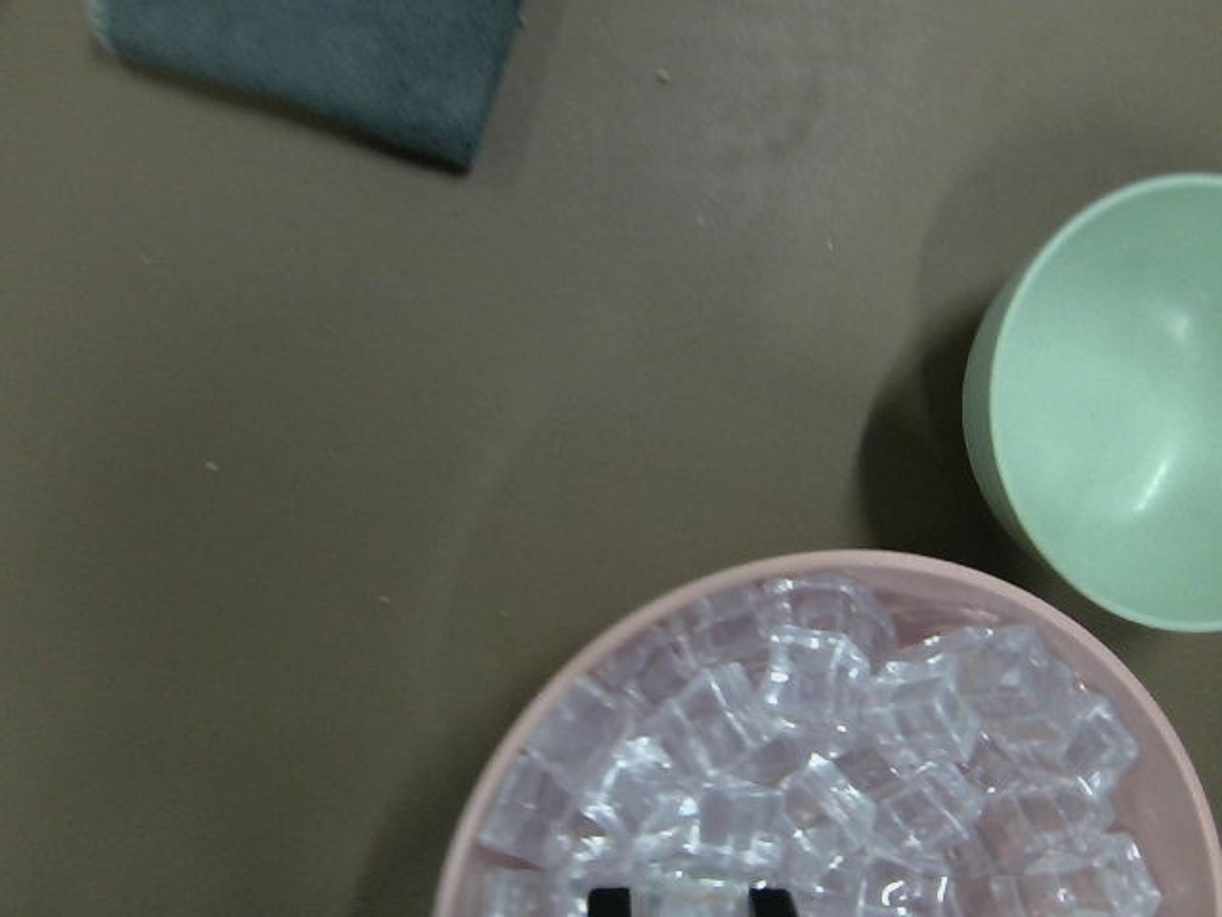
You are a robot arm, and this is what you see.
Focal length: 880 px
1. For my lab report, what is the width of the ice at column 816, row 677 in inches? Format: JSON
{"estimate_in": 1.1}
